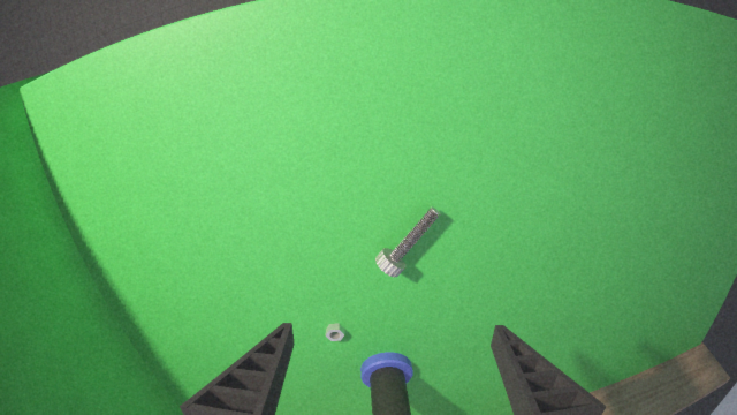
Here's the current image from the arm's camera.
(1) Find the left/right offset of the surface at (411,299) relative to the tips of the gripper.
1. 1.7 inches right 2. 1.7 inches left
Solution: 1
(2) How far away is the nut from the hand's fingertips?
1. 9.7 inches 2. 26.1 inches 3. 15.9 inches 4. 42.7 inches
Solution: 3
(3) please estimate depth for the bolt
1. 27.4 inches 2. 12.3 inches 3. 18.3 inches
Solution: 3
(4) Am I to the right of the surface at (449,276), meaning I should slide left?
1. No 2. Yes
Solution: 1
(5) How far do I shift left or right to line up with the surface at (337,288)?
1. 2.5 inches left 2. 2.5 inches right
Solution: 1
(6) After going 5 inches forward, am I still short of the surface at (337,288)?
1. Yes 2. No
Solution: 1
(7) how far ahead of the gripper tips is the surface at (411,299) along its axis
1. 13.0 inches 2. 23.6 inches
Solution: 1
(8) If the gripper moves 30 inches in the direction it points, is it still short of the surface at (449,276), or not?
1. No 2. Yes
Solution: 1
